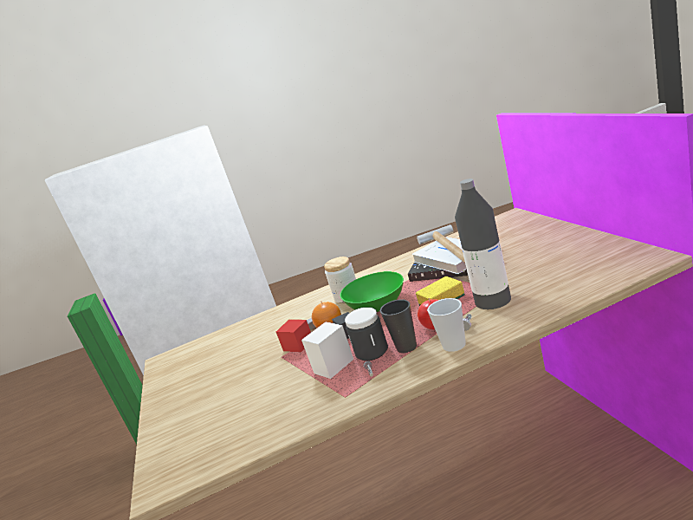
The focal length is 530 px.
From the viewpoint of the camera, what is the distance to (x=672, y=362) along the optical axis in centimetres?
142.8

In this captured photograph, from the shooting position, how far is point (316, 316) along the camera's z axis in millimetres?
1391

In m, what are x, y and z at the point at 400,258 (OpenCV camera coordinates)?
(0.177, -0.004, 1.746)

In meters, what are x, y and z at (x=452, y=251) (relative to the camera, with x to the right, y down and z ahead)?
(0.295, -0.023, 1.487)

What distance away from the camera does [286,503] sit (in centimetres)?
186.8

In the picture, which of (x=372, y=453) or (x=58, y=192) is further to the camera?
(x=58, y=192)

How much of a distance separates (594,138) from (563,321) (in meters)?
0.527

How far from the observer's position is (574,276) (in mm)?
1307

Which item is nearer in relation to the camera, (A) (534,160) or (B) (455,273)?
(B) (455,273)

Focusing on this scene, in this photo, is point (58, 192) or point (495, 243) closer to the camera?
point (495, 243)

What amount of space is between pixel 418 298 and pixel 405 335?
0.697 ft

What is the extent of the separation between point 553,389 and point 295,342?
114.2 cm

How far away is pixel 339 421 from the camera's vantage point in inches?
41.67

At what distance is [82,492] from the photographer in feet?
7.442

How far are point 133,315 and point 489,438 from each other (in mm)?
1820

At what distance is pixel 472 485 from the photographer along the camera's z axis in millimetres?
1700

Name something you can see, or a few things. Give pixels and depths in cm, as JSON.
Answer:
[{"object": "bottle", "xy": [482, 249], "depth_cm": 122.1}, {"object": "jar", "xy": [339, 276], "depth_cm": 151.9}, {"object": "sponge", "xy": [441, 290], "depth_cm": 135.5}, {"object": "box", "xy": [327, 349], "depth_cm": 119.4}]

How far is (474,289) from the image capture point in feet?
4.213
